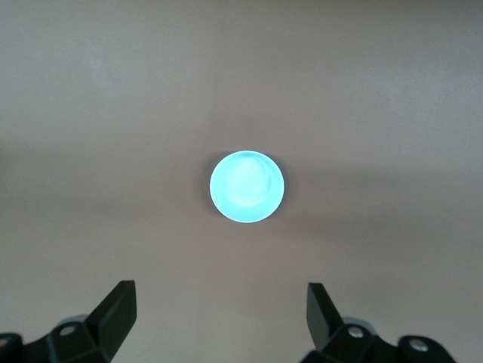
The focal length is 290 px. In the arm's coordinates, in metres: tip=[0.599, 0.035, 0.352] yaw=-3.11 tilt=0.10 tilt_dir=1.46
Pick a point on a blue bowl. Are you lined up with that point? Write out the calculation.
Blue bowl: pixel (247, 179)
Spot straight below the gripper: (237, 174)
Gap right in the image ≈ 0.016 m
Gap up in the image ≈ -0.010 m
Image right, in the arm's axes = (cos(yaw), sin(yaw)) = (cos(-3.11), sin(-3.11)) = (-1.000, -0.032)
Image up, in the arm's axes = (-sin(yaw), cos(yaw)) = (0.032, -1.000)
Move = gap right × image right + gap up × image up = 0.016 × (-1.000, -0.032) + (-0.010) × (0.032, -1.000) = (-0.016, 0.009) m
Target = tip + move = (0.599, 0.035) + (-0.016, 0.009) = (0.583, 0.044) m
Length of the move = √((-0.016)² + 0.009²) = 0.018 m
Lined up (within 0.02 m)? 0.018 < 0.02, so yes
